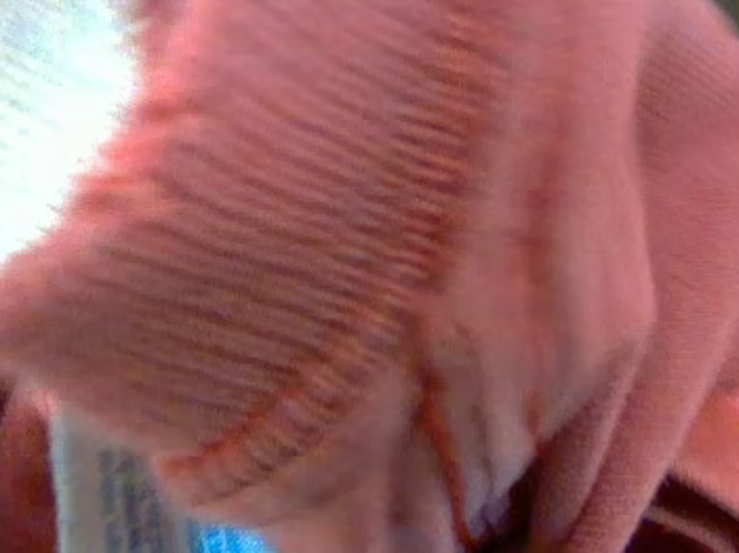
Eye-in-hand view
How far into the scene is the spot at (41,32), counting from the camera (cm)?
18 centimeters

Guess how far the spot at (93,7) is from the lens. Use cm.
17 centimeters

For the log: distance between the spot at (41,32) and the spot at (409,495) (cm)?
16 centimeters

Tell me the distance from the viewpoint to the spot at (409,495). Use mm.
73 millimeters

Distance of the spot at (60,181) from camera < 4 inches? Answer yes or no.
No

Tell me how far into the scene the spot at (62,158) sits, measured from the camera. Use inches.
8 inches

